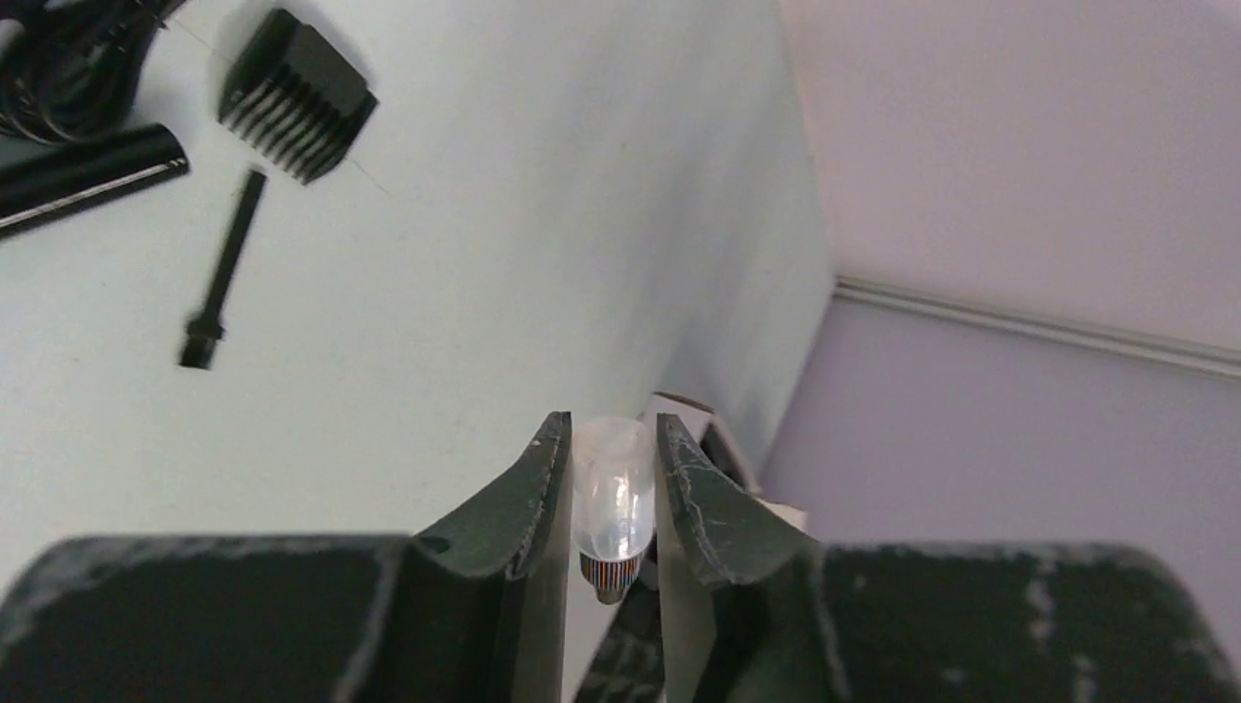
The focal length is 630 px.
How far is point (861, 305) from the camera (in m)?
0.99
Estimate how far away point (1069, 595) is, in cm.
3.2
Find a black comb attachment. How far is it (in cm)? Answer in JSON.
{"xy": [299, 103], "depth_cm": 24.0}
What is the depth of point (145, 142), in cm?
20.2
